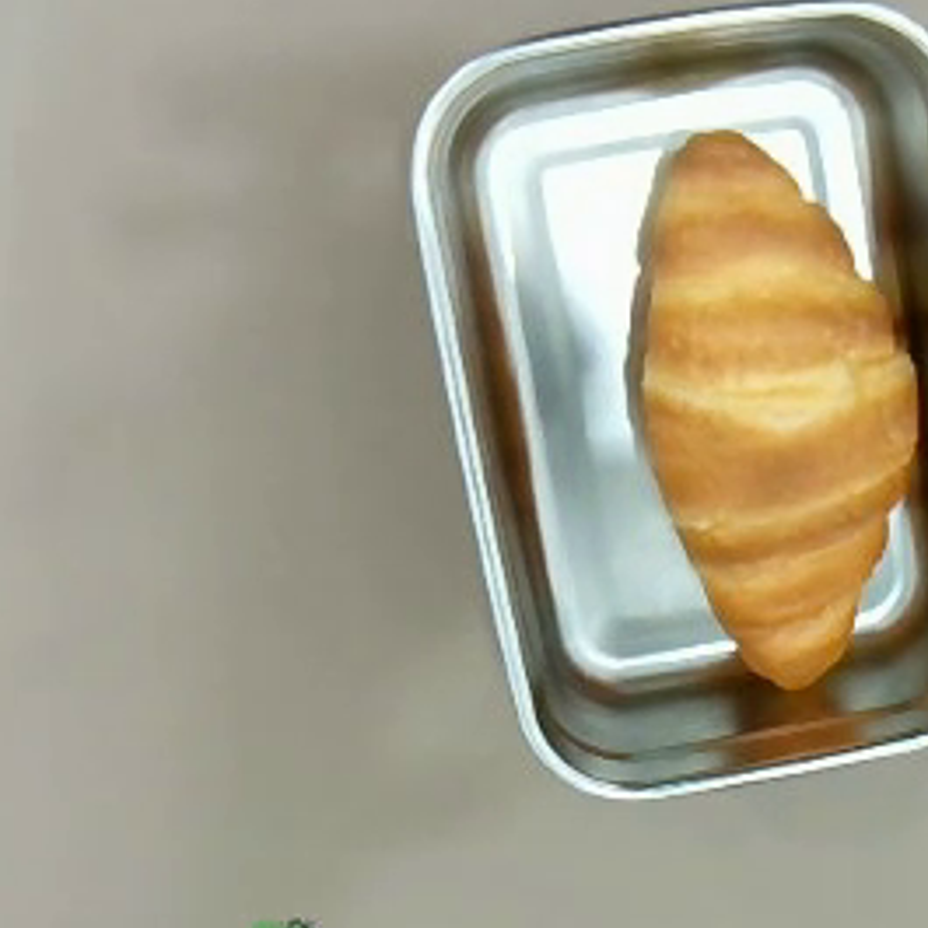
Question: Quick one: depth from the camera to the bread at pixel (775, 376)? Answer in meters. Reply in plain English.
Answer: In this image, the depth of the bread at pixel (775, 376) is roughly 0.29 m.

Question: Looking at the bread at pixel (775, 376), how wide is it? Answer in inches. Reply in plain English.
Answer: A gripper closing on the bread at pixel (775, 376) needs an opening of about 3 in.

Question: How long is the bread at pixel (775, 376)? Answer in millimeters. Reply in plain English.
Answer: Along its longest axis, the bread at pixel (775, 376) measures 136 mm.

